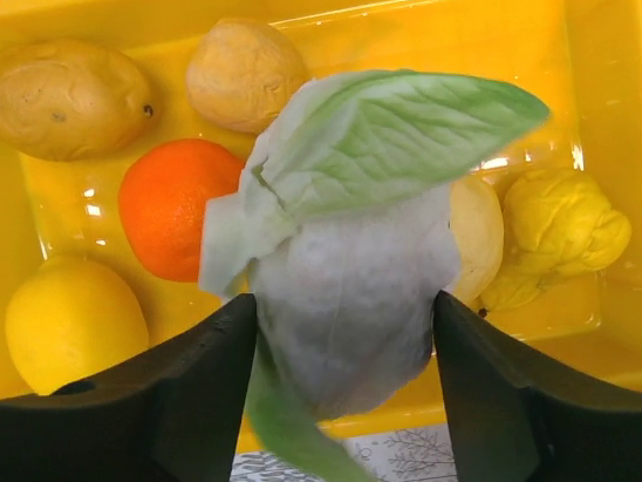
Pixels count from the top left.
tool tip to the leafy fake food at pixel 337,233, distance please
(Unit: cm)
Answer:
3.5 centimetres
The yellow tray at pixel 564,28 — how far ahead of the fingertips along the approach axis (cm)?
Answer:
18.9 centimetres
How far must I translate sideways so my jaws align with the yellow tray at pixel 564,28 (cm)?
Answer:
Right: 12.7 centimetres
